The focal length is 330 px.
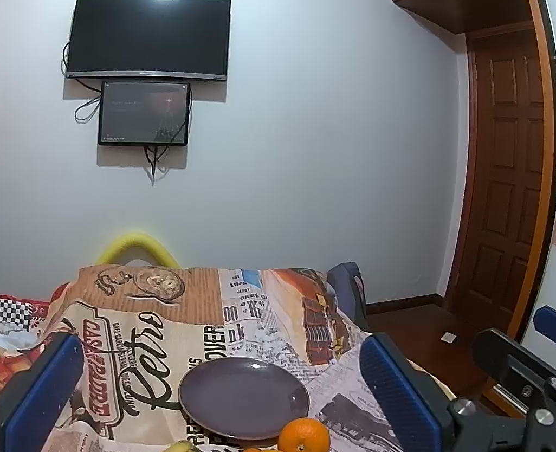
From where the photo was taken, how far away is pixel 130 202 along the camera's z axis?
140.3cm

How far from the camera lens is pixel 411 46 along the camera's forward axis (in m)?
1.815

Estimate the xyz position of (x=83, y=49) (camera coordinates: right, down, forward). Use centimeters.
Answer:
(-80.1, -78.6, 111.0)

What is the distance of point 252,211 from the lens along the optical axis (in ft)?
5.369

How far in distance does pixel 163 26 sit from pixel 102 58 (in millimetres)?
309

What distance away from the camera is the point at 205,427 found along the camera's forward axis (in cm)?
36.1

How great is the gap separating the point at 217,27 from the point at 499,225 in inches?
78.15

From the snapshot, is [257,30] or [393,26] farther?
[393,26]

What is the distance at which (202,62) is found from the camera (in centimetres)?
132.8

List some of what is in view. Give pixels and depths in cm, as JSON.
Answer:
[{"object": "plate", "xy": [221, 378], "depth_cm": 48.9}]

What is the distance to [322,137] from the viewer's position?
169.6cm

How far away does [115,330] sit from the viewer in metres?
0.564

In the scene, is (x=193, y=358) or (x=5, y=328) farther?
(x=5, y=328)

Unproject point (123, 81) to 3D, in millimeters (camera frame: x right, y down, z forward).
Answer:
(-634, -629, 1215)

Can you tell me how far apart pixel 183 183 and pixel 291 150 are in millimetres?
559

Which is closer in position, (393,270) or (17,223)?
(17,223)

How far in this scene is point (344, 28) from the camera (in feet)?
5.307

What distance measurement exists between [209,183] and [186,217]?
19.2 centimetres
